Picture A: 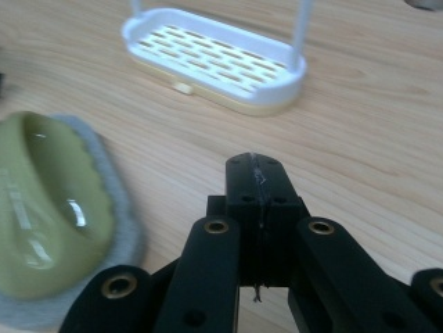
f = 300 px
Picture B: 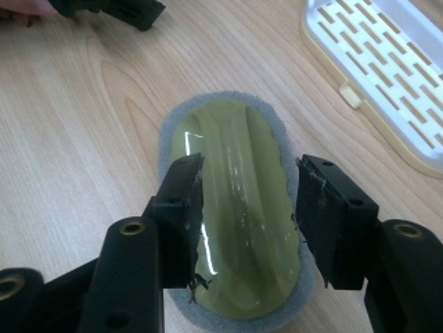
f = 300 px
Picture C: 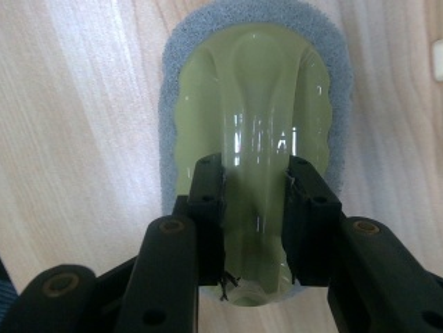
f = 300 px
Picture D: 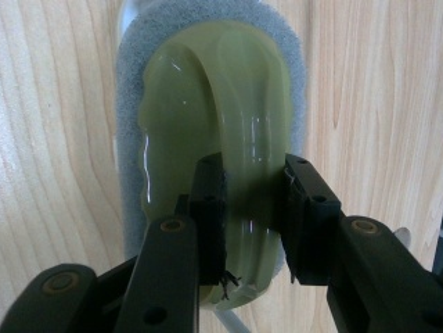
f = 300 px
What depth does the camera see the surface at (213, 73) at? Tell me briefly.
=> 0.091 meters from the camera.
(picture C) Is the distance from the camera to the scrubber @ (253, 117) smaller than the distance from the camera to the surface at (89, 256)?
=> yes
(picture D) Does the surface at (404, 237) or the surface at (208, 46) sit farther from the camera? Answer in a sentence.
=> It's the surface at (404, 237).
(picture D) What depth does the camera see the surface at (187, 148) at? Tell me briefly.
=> Around 0.115 meters.
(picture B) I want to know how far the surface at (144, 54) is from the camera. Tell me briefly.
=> Somewhere near 0.224 meters.
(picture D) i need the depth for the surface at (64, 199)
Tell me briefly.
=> Depth: 0.141 meters.
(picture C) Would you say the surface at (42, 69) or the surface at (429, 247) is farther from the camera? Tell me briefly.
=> Looks like the surface at (429, 247).
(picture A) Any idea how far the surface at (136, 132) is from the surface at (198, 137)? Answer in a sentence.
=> It comes to 0.047 meters.
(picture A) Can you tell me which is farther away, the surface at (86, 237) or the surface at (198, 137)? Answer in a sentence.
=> The more distant is the surface at (198, 137).
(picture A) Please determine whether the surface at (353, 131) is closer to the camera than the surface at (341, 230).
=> no
